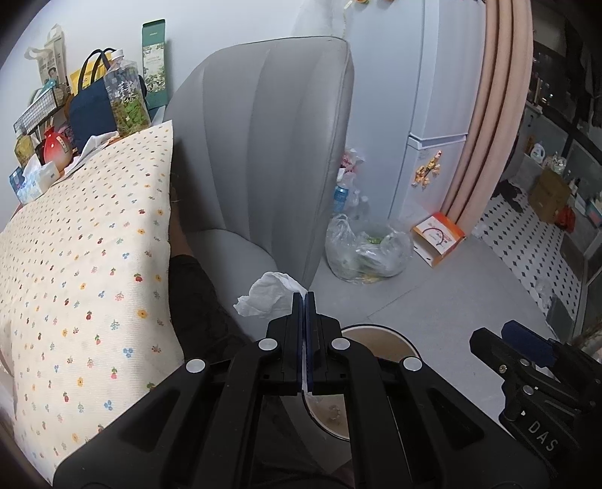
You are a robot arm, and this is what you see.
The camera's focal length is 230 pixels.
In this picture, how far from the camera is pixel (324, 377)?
2.6 inches
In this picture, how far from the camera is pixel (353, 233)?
35.3 inches
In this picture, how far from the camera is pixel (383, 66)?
24.5 inches
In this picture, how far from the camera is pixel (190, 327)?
12.1 inches
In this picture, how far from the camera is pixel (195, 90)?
16.1 inches
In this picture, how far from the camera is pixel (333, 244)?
35.9 inches
